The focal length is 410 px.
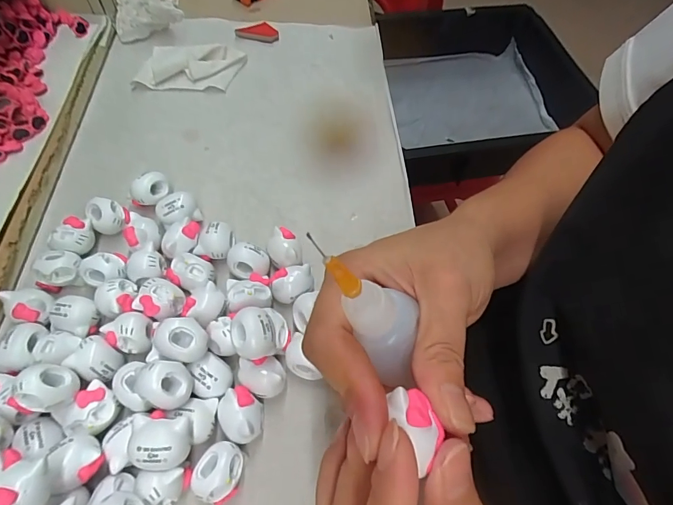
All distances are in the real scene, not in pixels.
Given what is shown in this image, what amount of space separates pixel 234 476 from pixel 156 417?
0.150 ft

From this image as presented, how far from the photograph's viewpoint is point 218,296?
23.5 centimetres

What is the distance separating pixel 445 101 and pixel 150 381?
64.2cm

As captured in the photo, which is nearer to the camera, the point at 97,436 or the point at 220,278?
the point at 97,436

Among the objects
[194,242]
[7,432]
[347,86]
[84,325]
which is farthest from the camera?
[347,86]

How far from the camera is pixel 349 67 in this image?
36.7cm

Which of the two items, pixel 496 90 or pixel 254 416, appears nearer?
pixel 254 416

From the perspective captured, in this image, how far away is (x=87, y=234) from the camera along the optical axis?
251 millimetres

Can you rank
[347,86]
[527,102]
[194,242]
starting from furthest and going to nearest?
[527,102] → [347,86] → [194,242]

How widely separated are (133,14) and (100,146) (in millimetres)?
139

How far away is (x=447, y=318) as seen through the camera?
14.8cm

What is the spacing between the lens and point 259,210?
0.284 meters

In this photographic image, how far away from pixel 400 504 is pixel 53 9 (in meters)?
0.435

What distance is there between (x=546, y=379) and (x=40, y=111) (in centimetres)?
37.1

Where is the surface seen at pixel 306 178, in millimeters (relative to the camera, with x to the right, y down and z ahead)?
(-21, -53, 296)

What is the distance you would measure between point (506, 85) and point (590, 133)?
46.4 cm

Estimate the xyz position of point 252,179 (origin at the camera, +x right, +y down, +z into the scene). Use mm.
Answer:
(-60, -52, 296)

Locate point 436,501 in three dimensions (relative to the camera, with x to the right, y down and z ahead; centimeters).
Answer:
(3.0, 7.4, 12.3)

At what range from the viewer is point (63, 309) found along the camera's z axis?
0.222 m

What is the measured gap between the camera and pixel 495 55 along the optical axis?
2.511 ft

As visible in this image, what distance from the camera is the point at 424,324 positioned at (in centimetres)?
14.9

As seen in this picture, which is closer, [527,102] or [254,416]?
[254,416]

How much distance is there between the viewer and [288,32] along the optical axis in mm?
382
